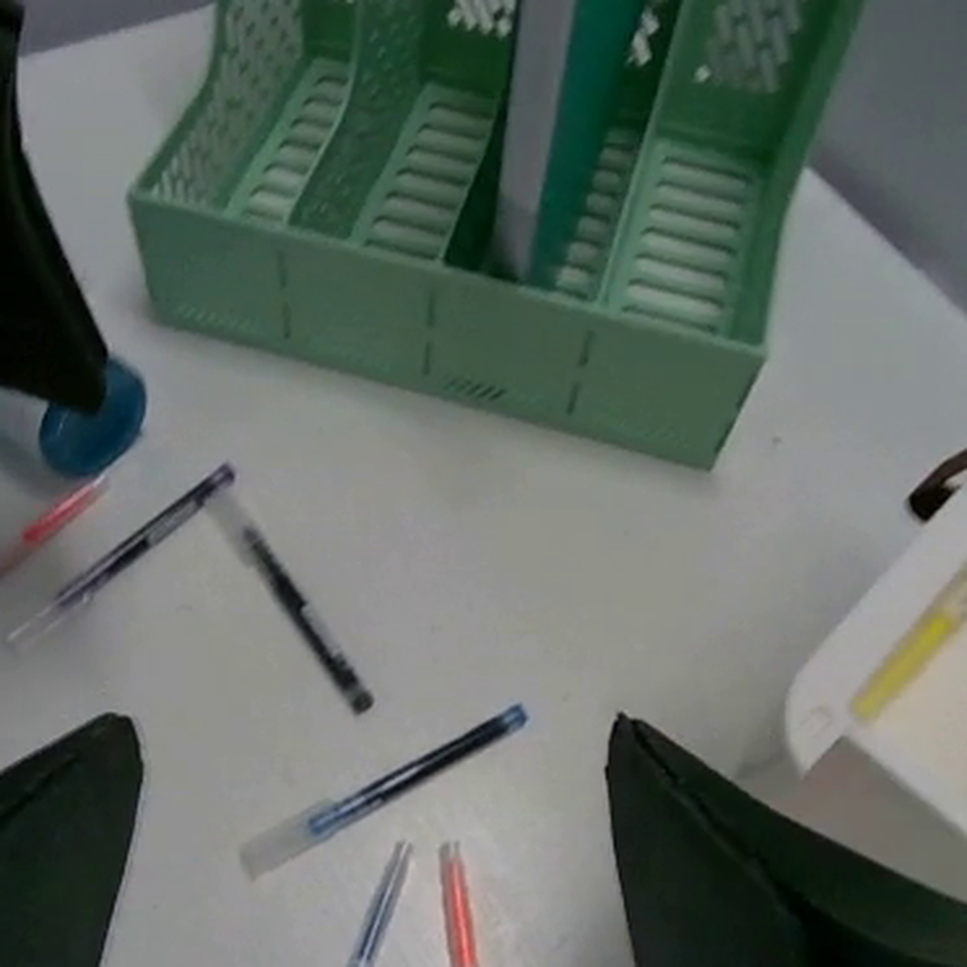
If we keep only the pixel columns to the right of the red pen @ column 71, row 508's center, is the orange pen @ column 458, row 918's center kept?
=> yes
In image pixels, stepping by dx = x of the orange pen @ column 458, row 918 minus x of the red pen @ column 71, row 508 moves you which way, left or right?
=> right
